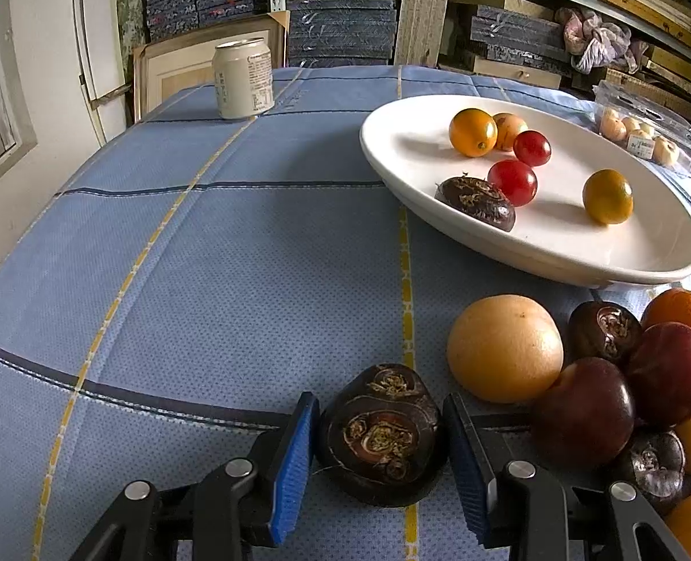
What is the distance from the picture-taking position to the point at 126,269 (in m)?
0.184

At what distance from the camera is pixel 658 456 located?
0.077 metres

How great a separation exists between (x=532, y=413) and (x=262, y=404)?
10.0cm

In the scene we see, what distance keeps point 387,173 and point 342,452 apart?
0.129 meters

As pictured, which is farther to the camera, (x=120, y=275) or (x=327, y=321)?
(x=120, y=275)

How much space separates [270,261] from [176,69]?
4.347ft

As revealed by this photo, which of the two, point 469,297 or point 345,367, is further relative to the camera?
point 469,297

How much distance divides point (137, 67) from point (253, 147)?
1.295 meters

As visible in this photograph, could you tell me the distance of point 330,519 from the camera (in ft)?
0.314

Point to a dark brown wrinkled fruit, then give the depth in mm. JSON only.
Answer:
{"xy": [383, 439], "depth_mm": 95}

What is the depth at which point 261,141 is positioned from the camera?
0.295 m

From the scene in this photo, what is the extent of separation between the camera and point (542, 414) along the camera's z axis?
0.323 ft

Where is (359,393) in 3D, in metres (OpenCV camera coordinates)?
(0.004, 0.036, 0.109)

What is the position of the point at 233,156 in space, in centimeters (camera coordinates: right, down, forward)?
(-9.5, -10.5, 27.6)

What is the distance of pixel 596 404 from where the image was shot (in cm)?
8.6

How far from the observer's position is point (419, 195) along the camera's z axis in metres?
0.153

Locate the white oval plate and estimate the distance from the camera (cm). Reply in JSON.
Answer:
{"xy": [552, 261], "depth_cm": 12.6}

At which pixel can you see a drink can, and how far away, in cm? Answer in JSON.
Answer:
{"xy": [243, 78], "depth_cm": 31.3}

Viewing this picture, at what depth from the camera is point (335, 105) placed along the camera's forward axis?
0.363 meters
